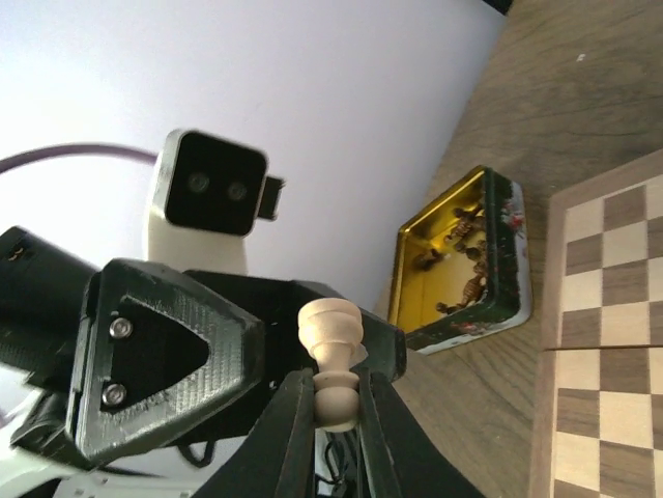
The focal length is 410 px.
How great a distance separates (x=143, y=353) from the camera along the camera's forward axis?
0.135m

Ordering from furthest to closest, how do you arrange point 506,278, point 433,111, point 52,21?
point 433,111 > point 52,21 > point 506,278

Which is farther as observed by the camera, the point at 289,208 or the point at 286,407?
the point at 289,208

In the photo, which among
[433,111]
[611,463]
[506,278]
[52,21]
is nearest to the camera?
[611,463]

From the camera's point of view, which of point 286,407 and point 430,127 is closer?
point 286,407

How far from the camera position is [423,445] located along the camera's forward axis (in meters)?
0.059

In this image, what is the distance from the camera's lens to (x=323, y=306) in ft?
0.347

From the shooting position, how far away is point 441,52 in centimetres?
69.2

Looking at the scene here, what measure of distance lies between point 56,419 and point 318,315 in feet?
0.752

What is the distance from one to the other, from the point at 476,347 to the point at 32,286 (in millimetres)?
383

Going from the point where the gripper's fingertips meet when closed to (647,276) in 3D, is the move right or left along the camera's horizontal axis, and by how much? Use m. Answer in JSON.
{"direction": "right", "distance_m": 0.207}

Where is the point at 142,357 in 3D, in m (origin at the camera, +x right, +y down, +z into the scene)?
(-0.063, 0.036, 0.134)

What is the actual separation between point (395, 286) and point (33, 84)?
22.92 inches

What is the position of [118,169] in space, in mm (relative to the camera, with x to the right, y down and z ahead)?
(-319, -120, 608)

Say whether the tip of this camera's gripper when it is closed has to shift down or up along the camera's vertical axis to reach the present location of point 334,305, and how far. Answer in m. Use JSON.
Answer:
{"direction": "up", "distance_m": 0.020}

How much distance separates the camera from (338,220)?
0.707m

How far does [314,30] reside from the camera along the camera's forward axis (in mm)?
640

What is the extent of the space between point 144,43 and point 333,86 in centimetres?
29.0

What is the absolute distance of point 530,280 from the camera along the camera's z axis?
0.384 m

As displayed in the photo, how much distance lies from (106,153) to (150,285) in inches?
22.51

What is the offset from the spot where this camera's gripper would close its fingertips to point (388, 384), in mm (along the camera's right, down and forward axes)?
(10, -7, -14)

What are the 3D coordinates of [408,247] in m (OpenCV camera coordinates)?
(0.110, -0.002, 0.562)

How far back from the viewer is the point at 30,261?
0.642 ft

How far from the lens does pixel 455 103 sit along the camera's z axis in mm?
714

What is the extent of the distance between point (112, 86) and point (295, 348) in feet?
1.928

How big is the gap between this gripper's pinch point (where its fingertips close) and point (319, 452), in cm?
60.1

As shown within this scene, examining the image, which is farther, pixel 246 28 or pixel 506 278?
pixel 246 28
